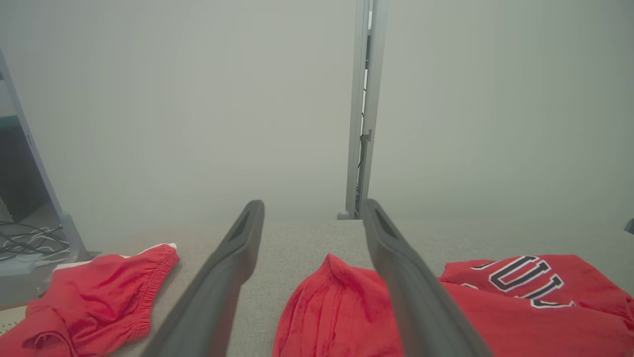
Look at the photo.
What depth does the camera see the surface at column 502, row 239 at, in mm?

Maybe 418 mm.

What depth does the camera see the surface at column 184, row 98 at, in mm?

Maybe 636 mm.

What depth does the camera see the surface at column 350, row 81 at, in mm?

Maybe 630 mm.

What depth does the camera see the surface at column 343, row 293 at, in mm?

Maybe 284 mm.

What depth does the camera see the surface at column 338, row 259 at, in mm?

Maybe 313 mm.

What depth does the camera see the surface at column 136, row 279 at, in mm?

Maybe 290 mm.

